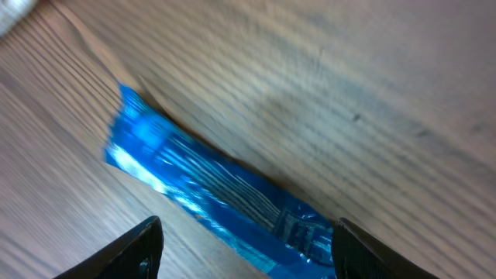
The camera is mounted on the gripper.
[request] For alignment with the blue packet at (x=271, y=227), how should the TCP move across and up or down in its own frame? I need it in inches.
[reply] Right 0.7 in, down 2.4 in.
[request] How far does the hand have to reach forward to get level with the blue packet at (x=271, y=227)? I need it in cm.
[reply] 6.6 cm.
